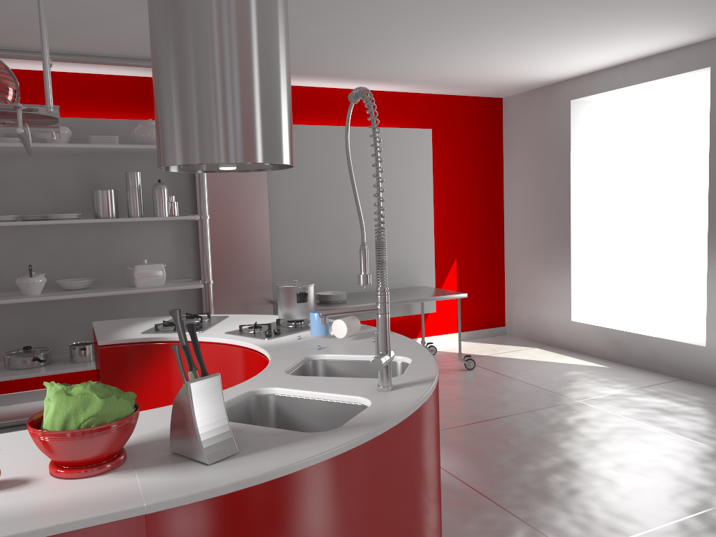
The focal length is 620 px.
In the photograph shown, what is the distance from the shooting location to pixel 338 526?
1.44 meters

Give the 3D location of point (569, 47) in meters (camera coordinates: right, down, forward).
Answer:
(1.59, -1.66, 4.66)

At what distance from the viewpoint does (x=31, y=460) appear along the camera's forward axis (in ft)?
4.64

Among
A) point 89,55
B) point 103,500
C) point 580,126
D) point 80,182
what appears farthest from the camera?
point 580,126

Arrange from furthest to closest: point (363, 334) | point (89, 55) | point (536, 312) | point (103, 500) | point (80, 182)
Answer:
point (536, 312), point (80, 182), point (89, 55), point (363, 334), point (103, 500)

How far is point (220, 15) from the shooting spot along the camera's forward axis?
2636mm

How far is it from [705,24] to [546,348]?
3205mm

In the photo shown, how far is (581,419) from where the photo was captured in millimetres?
4108

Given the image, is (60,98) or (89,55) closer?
(89,55)

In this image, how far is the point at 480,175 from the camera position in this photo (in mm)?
6663

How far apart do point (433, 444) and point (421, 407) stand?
0.21 meters

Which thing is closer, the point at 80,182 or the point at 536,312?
the point at 80,182

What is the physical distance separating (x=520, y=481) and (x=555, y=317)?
3271 millimetres

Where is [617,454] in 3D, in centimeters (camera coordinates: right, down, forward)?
(147, 106, 351)

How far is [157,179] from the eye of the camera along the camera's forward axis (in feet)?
16.3

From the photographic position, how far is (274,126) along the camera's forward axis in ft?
9.18

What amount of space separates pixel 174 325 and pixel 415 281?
3.41 metres

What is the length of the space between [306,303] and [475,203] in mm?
4111

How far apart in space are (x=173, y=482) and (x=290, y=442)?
295 mm

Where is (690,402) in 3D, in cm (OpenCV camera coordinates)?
(235, 95, 439)

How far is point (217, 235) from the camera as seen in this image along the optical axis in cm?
513

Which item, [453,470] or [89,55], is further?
[89,55]

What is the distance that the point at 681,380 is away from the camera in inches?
195
